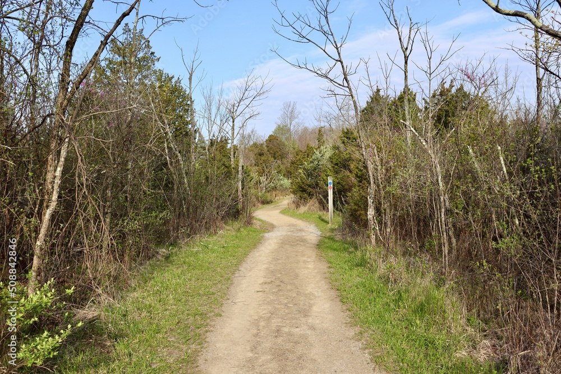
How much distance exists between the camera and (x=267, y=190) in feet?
100

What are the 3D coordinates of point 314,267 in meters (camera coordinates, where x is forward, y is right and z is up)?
(8.16, 0.81, -1.91)

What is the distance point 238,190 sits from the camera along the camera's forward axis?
14492 millimetres

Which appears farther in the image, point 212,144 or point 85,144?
point 212,144

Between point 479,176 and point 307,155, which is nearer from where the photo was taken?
point 479,176

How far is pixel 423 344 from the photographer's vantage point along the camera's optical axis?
165 inches

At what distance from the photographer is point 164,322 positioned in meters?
4.83

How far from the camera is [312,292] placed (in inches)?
250

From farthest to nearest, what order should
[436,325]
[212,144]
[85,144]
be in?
[212,144], [85,144], [436,325]

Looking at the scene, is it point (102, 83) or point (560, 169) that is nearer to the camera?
point (560, 169)

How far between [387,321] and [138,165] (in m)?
5.38

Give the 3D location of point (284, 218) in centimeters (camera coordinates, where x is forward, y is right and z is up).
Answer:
(1894, 20, -173)

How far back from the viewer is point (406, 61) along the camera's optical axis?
7.41 metres

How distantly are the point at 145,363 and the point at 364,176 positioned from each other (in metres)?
7.97

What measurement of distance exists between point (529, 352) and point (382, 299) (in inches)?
92.2

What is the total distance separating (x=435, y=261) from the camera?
6.54m

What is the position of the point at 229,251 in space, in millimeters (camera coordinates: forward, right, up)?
(9570, -1431, -1799)

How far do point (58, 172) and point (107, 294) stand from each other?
218cm

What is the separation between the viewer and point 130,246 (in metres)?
6.89

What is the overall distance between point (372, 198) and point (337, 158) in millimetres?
9766

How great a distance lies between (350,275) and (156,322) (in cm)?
392

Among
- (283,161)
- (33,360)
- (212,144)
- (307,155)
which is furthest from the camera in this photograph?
(283,161)

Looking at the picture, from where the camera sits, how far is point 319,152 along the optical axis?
2267 centimetres
